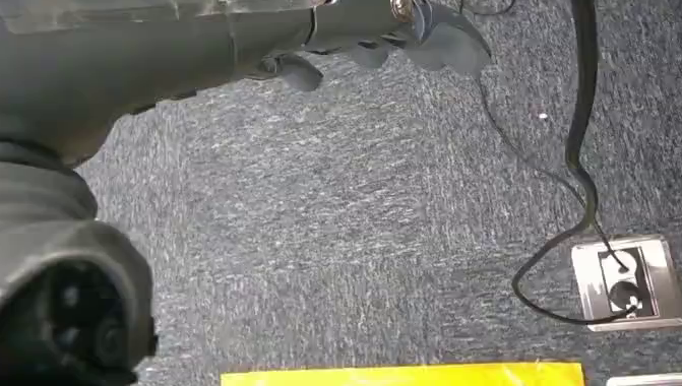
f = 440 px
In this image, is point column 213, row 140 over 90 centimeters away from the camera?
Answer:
No.
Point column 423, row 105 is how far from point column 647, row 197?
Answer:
26.4 centimeters.
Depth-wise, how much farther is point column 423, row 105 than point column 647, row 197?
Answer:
13.1 centimeters.
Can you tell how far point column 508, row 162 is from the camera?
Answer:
46.9 centimeters.
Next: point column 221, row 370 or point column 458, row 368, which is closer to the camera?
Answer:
Point column 458, row 368.
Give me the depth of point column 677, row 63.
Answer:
41.5 centimeters.
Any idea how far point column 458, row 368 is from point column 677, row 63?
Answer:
38.8 centimeters.
